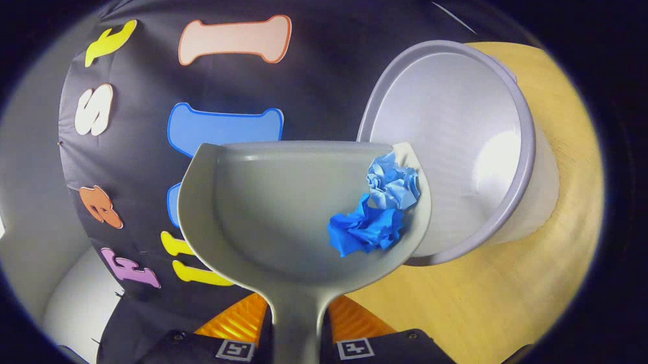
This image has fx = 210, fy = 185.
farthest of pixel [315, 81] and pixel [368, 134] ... pixel [315, 81]
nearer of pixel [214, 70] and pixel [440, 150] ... pixel [440, 150]
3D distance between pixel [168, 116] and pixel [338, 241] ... 56.9 centimeters
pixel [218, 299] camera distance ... 65.6 centimeters
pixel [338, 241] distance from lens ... 14.3 centimeters
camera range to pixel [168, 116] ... 41.9 centimeters
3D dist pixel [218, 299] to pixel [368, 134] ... 88.9 centimeters
